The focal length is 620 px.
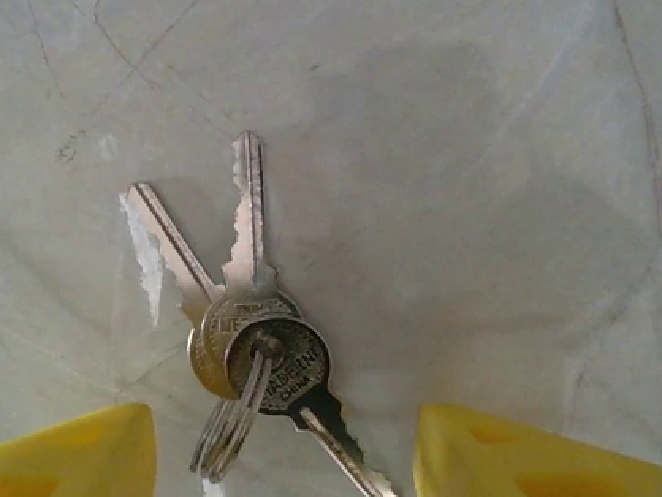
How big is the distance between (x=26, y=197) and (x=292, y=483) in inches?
2.65

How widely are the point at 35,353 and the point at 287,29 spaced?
2.84 inches

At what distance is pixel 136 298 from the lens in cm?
10.5

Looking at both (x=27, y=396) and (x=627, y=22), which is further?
(x=27, y=396)

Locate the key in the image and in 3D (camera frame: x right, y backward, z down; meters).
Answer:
[247,216], at (-0.013, -0.100, -0.005)

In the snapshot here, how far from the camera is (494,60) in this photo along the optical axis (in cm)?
9.2

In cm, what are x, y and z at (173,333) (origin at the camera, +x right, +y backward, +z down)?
(-2.7, -10.6, 1.4)

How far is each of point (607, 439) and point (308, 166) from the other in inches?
2.47

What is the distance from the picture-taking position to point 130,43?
0.096 metres

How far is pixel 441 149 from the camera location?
95 millimetres

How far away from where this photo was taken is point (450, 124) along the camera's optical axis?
0.094 metres

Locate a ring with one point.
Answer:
[225, 429]

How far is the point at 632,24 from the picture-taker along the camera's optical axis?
0.293 ft

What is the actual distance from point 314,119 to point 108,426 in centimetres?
5.3

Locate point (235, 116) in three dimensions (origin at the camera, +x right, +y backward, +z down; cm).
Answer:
(-1.5, -9.7, -2.1)

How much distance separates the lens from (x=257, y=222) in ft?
0.327

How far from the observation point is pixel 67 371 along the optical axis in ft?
0.358
